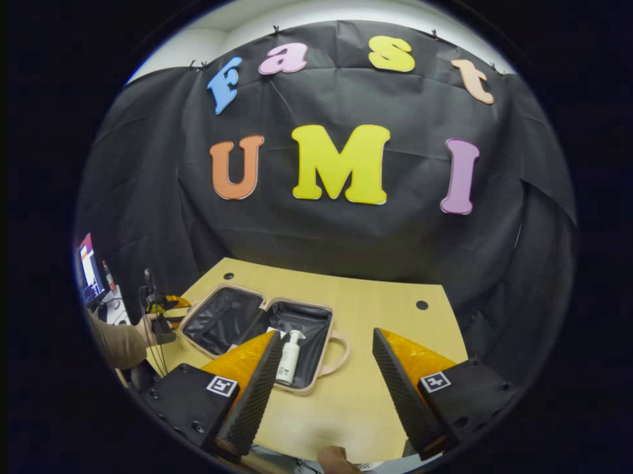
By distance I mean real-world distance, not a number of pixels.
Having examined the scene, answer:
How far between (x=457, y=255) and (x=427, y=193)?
0.317 meters

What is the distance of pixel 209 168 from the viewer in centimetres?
91.5

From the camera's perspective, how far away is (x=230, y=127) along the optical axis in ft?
2.626

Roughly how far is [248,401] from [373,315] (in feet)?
2.278

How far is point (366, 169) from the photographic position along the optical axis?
70.6 centimetres

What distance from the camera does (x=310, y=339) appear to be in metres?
0.551

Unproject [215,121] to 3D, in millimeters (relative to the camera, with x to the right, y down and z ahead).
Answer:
(-481, -641, 811)

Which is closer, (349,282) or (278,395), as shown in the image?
(278,395)

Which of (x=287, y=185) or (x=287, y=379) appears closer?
(x=287, y=379)

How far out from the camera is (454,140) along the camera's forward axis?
0.564m

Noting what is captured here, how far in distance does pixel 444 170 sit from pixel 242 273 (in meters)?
0.958

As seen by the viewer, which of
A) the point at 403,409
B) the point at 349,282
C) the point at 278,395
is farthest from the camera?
the point at 349,282

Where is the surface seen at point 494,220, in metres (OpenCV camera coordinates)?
(0.685, -0.096, 0.628)

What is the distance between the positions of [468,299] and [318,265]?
743 mm

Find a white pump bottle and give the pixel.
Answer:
[289,359]

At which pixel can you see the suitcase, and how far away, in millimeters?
(232, 316), 596 millimeters

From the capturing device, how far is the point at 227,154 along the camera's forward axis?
852 millimetres

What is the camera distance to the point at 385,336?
0.123 metres

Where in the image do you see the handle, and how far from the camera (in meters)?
(339,355), 0.520 meters

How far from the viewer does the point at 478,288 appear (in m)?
0.752
